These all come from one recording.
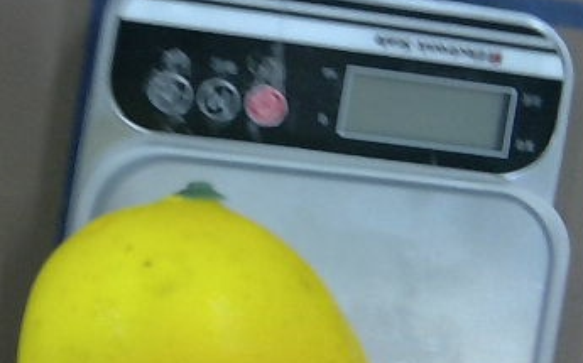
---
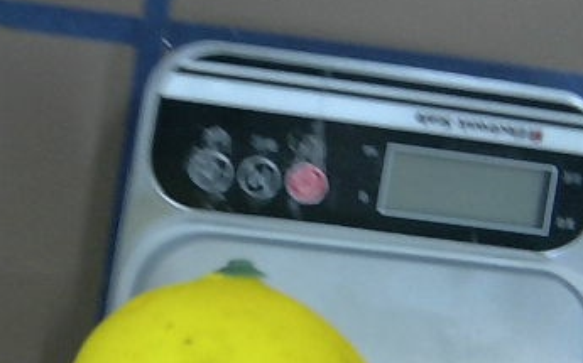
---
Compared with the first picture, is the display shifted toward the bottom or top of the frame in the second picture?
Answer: Bottom
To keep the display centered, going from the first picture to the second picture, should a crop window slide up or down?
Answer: Down
